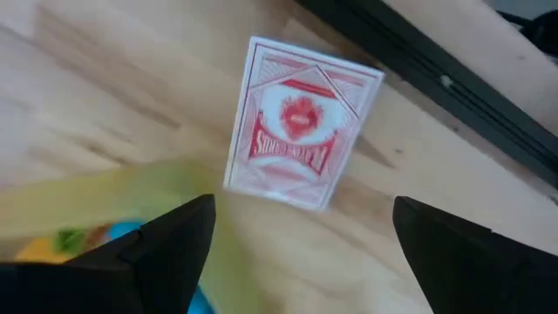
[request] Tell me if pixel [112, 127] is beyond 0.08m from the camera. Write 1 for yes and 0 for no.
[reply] 1
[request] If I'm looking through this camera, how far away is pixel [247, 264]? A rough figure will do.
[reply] 0.24m.
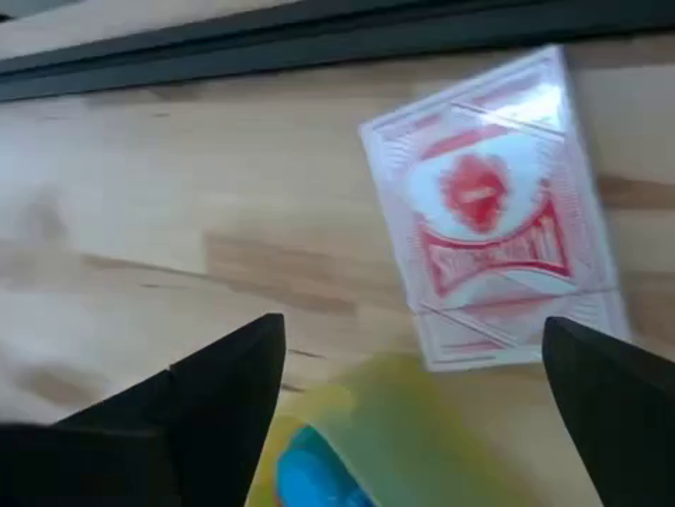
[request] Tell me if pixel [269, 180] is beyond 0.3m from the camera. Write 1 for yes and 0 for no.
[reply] 0
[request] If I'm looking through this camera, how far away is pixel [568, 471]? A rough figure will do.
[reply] 0.16m.
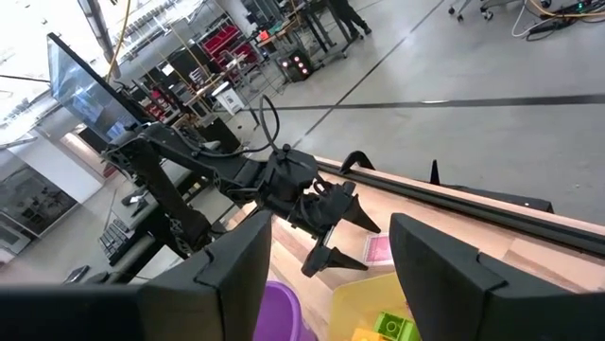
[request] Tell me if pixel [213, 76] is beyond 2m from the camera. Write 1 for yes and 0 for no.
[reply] 1
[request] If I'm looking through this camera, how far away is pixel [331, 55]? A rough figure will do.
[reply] 4.85m.
